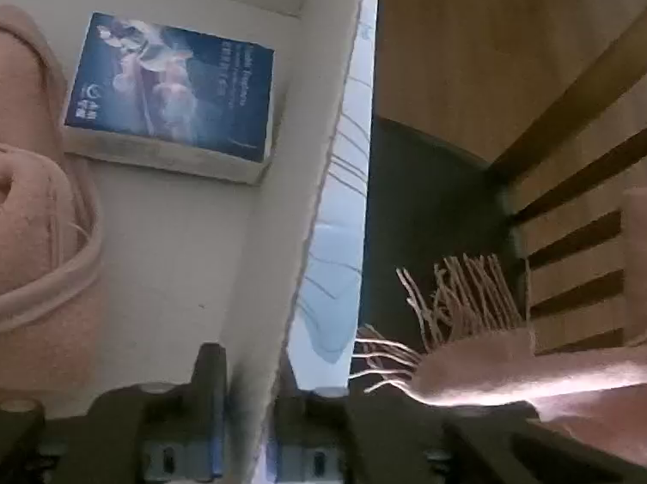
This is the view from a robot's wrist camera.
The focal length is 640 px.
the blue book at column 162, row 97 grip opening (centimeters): 7.2
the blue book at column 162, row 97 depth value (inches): 8.7
